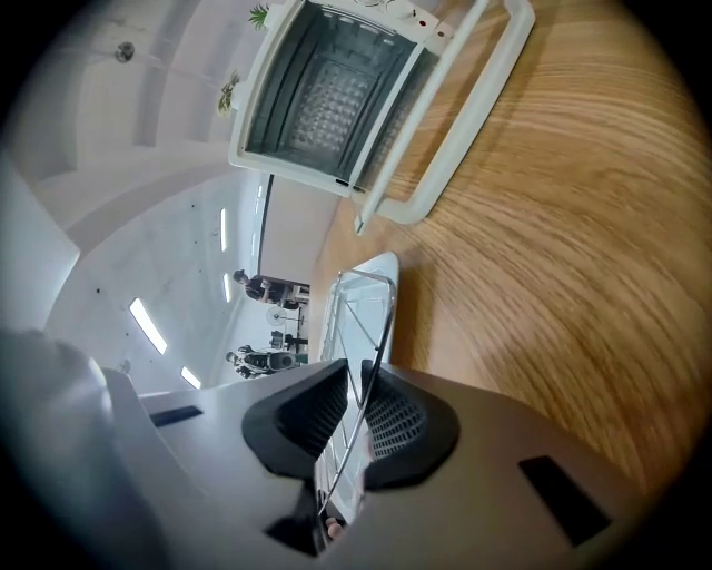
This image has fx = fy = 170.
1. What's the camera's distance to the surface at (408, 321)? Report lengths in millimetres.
135 millimetres
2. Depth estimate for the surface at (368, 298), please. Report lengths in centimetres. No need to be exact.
21 centimetres
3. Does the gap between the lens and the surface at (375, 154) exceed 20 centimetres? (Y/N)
Y
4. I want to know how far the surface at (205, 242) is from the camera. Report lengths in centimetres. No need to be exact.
364 centimetres
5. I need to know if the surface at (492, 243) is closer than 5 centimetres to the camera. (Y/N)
N
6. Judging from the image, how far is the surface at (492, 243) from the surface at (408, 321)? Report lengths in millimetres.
85 millimetres
